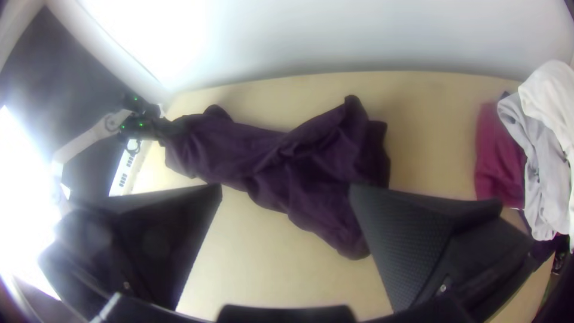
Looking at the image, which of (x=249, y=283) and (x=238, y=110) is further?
(x=238, y=110)

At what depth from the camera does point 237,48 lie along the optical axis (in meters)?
0.63

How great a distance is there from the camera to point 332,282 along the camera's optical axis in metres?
0.24

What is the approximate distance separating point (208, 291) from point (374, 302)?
1.036 ft

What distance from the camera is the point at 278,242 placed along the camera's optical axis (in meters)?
0.31

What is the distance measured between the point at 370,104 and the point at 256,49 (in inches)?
16.25

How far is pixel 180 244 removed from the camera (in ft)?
0.21

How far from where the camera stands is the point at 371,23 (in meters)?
0.40

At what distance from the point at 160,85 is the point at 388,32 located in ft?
4.04

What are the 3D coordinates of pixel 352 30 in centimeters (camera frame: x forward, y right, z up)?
(44.3, 16.1, 26.4)

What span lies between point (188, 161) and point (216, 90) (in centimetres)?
28.3

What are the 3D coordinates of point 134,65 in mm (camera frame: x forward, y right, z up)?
(927, -918, 432)

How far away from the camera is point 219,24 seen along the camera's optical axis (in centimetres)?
54.1

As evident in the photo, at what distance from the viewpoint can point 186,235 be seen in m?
0.07

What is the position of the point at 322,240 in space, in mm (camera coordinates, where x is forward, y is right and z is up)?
(286, 54, -160)

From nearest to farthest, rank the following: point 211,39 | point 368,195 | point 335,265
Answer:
point 368,195
point 335,265
point 211,39

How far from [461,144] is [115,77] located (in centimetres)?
196.9

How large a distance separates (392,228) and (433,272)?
27 mm

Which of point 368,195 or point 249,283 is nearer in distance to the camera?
point 368,195

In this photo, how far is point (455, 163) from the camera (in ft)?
0.79

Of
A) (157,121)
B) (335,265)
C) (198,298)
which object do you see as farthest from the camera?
(157,121)

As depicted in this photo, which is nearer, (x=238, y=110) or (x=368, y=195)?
(x=368, y=195)

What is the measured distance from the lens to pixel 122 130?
42.3 cm
